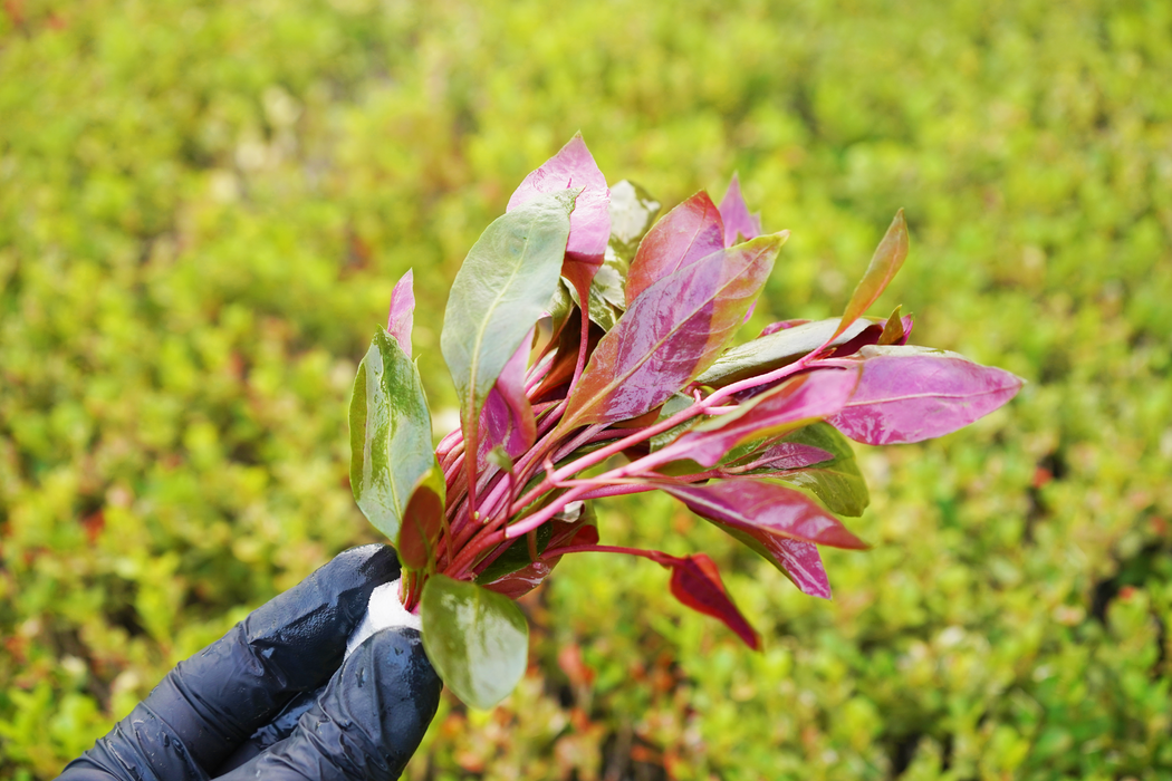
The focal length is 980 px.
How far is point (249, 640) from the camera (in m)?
0.227
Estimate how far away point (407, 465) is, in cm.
19.6
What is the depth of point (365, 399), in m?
0.206
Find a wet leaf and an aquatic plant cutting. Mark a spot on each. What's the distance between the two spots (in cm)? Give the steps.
Wet leaf: pixel (502, 298), depth ~ 19.2 cm
Aquatic plant cutting: pixel (626, 407), depth ~ 19.7 cm
Offset across the image ~ 3.3 cm
Depth offset = 19.7 - 19.2 = 0.5 cm
Total distance = sqrt(offset across the image**2 + depth offset**2) = sqrt(3.3**2 + 0.5**2) = 3.3 cm
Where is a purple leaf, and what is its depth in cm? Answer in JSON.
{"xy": [670, 334], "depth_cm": 19.4}
